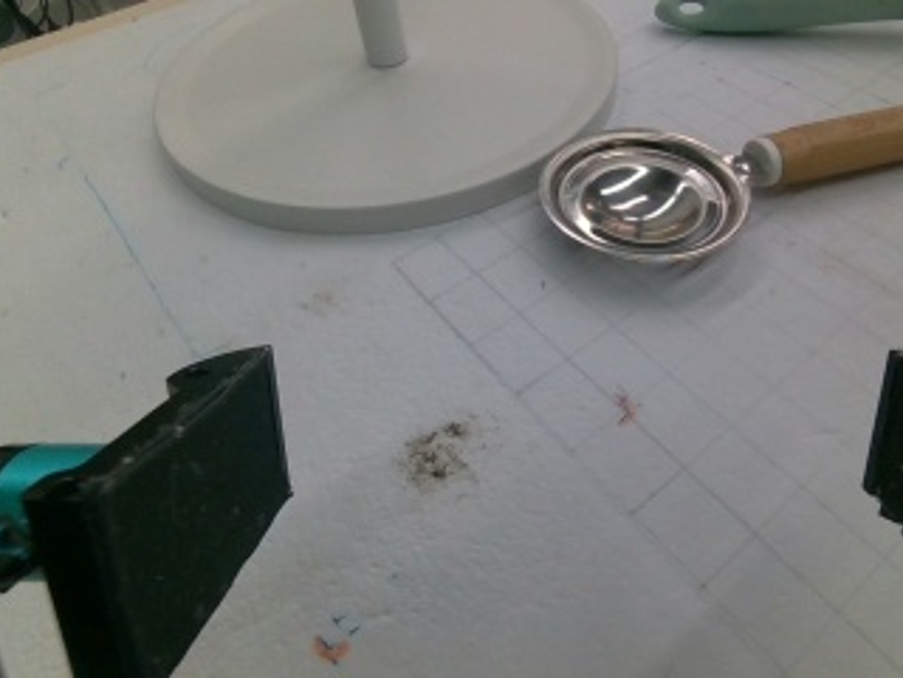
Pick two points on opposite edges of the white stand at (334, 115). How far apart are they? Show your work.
Actual size ~ 19.4 cm
Opposite edges: (156, 115), (605, 115)
Size in pixels = 605 - 156 = 449 px
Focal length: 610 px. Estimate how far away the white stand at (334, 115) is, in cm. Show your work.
Depth = focal length * actual size / size in pixels = 610 * 19.4 / 449 = 26.4 cm
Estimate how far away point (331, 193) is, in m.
0.23
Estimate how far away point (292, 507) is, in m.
0.16
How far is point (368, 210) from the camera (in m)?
0.22
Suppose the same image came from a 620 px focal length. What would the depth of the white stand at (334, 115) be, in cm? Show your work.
Depth = focal length * actual size / size in pixels = 620 * 19.4 / 449 = 26.8 cm
